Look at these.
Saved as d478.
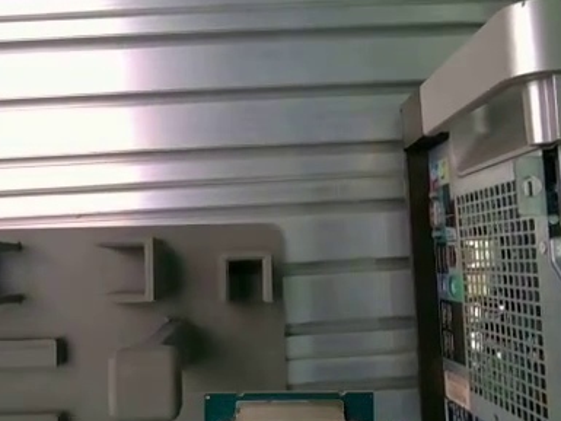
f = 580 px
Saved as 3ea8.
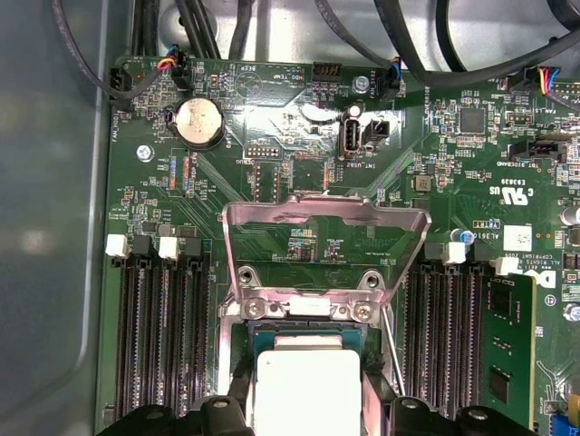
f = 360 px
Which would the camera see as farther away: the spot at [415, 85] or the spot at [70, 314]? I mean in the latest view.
the spot at [415, 85]
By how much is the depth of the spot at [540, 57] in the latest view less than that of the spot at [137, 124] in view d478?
9.2 inches
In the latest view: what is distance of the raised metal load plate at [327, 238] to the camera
6.3 inches
